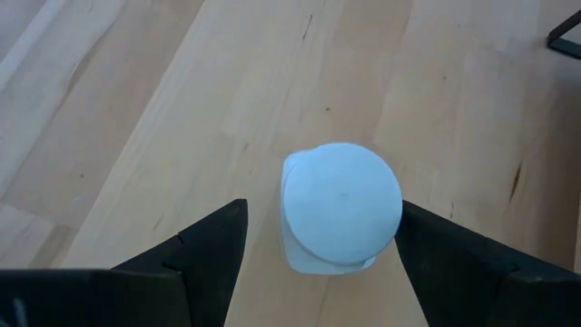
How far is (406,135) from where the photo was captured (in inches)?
7.55

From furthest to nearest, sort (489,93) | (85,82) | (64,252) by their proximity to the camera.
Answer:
(489,93) → (85,82) → (64,252)

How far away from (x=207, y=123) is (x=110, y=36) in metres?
0.091

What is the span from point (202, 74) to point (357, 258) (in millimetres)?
157

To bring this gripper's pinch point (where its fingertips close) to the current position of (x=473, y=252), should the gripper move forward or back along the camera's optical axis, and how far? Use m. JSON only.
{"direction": "back", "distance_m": 0.042}

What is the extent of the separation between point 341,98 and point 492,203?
0.117 metres

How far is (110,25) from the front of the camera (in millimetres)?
195

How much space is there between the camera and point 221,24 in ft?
0.663

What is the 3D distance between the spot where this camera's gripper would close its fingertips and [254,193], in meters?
0.073

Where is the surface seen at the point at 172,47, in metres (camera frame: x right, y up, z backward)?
(-0.081, 0.079, -0.195)

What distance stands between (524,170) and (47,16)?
0.332 metres

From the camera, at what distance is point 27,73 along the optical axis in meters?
0.182

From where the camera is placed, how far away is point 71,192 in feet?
0.548

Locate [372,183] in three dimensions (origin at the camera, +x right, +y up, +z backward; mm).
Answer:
(25, -5, -93)

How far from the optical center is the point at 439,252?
7.7 cm

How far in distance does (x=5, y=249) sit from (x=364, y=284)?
0.197 metres

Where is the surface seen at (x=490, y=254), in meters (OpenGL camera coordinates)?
(0.045, -0.020, -0.066)

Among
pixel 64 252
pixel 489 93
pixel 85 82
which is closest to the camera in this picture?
pixel 64 252

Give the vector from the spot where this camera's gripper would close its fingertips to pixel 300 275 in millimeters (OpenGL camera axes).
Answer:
(-6, -43, -56)

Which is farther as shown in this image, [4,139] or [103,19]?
[103,19]

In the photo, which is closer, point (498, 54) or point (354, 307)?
point (354, 307)

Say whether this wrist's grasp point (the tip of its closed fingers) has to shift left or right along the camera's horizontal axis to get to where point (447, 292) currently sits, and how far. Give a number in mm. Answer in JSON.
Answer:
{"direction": "right", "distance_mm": 29}

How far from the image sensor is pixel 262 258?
16.6cm

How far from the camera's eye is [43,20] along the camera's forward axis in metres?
0.192

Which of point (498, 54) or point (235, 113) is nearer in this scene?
point (235, 113)

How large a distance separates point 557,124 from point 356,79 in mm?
145

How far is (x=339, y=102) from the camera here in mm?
194
